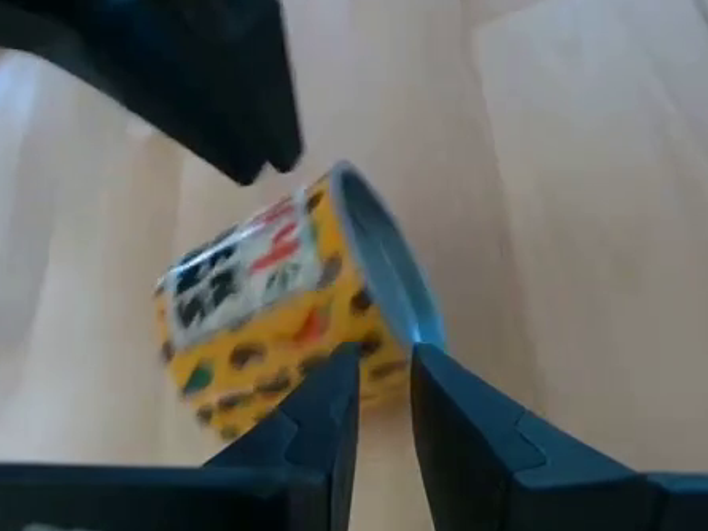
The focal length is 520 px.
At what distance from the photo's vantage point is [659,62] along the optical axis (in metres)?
0.162

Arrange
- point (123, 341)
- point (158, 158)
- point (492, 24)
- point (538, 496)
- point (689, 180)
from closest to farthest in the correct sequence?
point (538, 496) → point (689, 180) → point (492, 24) → point (123, 341) → point (158, 158)

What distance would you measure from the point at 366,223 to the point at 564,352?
0.065 m

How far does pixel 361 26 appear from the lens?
0.746ft

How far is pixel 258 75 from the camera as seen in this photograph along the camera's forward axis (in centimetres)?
11.8

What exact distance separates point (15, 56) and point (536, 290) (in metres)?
0.440

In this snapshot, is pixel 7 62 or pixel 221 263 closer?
pixel 221 263

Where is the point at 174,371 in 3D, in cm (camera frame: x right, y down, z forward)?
(-4.6, 2.7, 13.0)

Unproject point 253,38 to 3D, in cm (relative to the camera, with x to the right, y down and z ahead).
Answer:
(-2.3, -5.1, 11.5)

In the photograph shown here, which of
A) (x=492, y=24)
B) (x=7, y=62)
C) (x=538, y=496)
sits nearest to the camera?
(x=538, y=496)

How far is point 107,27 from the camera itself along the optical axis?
0.117 m

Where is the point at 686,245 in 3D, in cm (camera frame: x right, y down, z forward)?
(8.9, -0.5, 14.0)

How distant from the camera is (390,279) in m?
0.148

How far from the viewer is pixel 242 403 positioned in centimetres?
13.0

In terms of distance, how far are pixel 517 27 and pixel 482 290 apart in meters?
0.100

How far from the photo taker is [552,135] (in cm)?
16.8

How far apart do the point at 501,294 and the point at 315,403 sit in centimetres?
9.7

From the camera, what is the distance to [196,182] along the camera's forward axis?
0.242m

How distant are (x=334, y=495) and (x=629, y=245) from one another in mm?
122

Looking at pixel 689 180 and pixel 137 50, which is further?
pixel 689 180

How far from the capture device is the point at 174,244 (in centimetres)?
23.3

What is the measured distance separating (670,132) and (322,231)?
0.109m

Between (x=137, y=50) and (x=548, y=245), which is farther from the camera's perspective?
(x=548, y=245)
